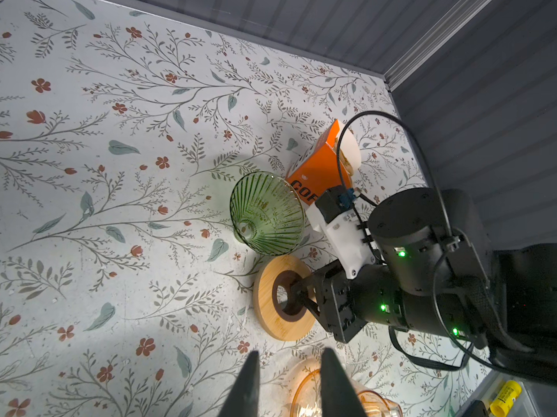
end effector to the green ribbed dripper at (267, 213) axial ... 253 mm
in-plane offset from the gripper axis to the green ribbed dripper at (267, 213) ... 26 mm to the left / 68 mm down
